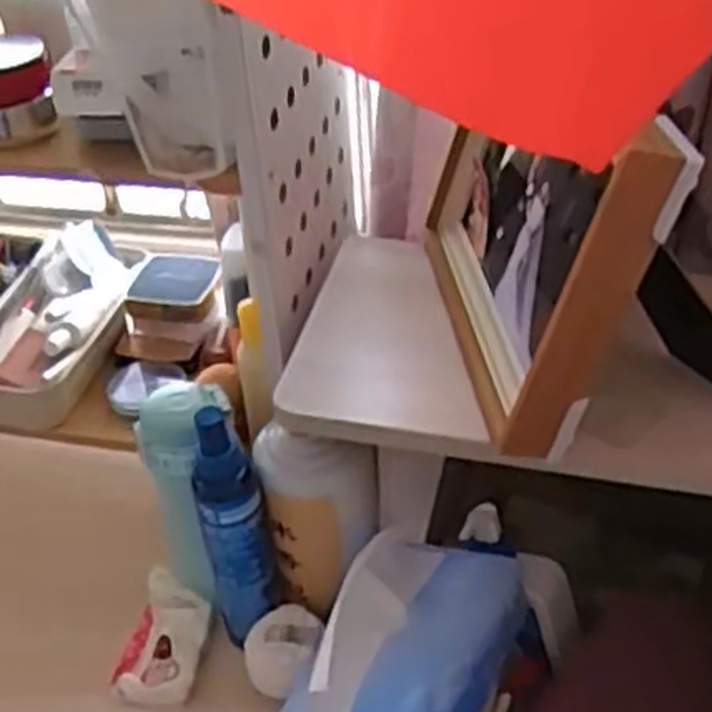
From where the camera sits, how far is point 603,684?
64.3cm

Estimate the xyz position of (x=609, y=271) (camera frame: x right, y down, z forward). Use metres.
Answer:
(0.125, -0.041, 0.506)

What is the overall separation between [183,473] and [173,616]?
12.6 cm

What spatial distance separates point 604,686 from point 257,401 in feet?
0.949

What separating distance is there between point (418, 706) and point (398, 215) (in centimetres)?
41.3

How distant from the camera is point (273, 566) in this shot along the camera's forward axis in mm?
713

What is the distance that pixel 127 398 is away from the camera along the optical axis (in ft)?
2.749

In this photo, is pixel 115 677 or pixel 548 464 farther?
pixel 115 677

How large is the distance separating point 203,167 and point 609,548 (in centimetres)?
66.6

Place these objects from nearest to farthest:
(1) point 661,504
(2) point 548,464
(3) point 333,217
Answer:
1. (2) point 548,464
2. (3) point 333,217
3. (1) point 661,504

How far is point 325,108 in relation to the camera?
2.432 feet

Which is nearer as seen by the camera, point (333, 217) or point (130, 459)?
point (333, 217)

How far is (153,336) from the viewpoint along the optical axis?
85.6 centimetres

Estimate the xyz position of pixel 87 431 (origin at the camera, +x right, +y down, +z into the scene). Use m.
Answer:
(-0.207, 0.058, 0.801)

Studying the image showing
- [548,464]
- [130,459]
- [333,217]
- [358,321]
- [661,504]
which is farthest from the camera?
[661,504]

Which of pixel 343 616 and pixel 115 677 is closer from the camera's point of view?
pixel 343 616

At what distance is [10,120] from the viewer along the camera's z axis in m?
0.667

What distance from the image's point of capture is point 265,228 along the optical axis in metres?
0.650

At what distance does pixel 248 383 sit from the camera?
71.6cm

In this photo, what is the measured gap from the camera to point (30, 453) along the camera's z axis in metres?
0.956

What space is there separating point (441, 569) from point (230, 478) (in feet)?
0.518

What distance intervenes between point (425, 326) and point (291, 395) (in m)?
0.120

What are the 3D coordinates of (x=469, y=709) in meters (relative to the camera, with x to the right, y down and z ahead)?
(0.069, 0.214, 0.635)
